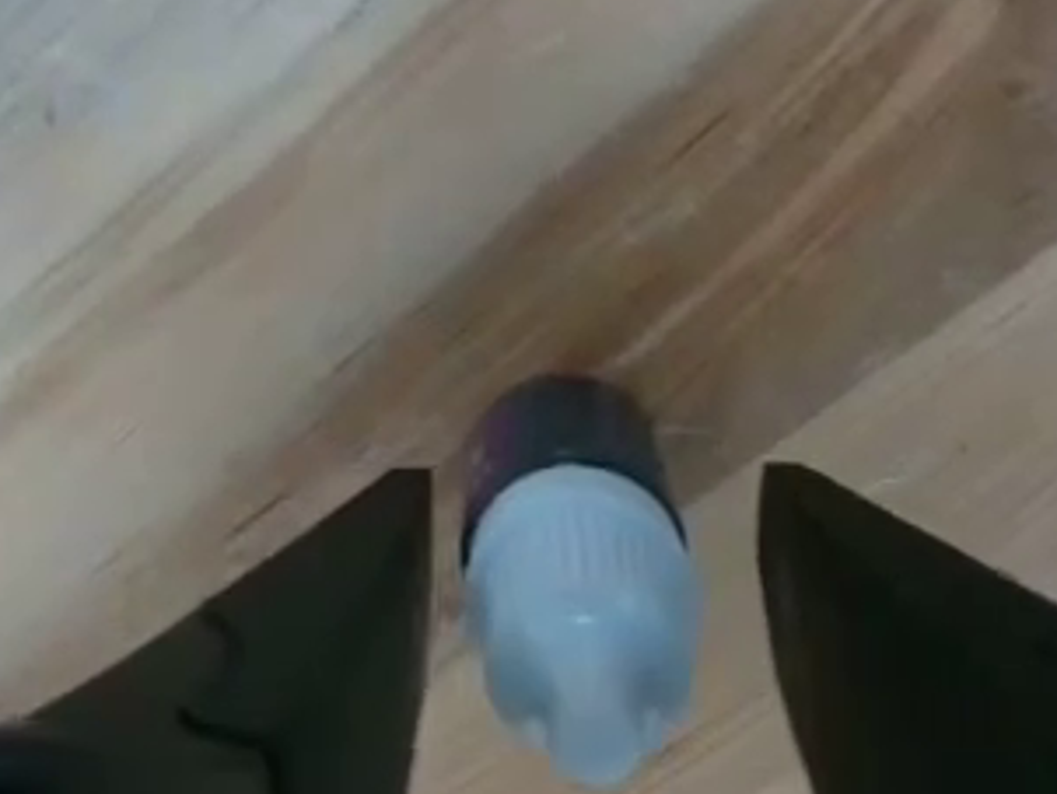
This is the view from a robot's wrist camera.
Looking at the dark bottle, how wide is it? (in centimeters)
1.8 cm

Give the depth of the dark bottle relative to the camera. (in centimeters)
8.6 cm

